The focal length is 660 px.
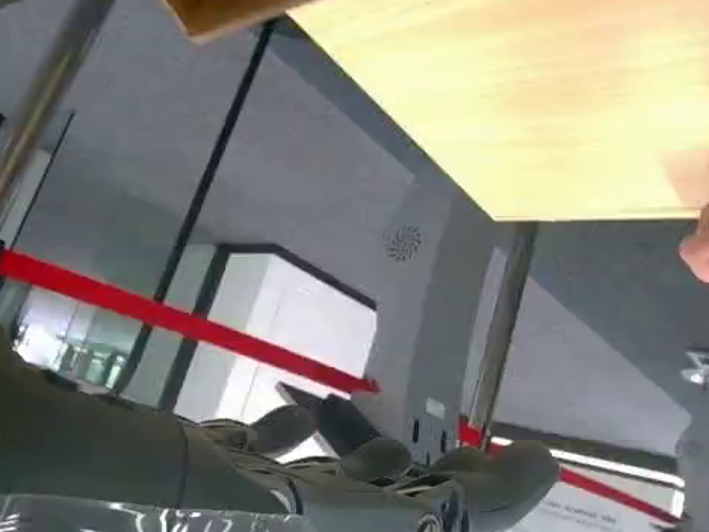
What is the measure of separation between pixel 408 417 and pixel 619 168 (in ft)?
2.929

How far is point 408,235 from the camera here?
1514 millimetres

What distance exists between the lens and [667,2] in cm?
32.8

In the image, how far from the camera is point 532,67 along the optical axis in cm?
40.6

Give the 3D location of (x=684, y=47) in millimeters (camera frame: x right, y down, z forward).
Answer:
(181, -120, 353)

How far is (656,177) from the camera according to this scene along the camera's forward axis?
1.578 feet

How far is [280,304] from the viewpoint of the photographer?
10.671 feet

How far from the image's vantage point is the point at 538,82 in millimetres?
417

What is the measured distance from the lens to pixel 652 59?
1.209 feet

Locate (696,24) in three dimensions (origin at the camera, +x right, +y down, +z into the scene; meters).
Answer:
(0.179, -0.127, 0.336)

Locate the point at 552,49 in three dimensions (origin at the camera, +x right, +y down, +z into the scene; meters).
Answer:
(0.117, -0.128, 0.385)

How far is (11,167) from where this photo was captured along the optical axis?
1.177 meters

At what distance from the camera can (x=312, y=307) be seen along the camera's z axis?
3.350m

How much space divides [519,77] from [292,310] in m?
2.924
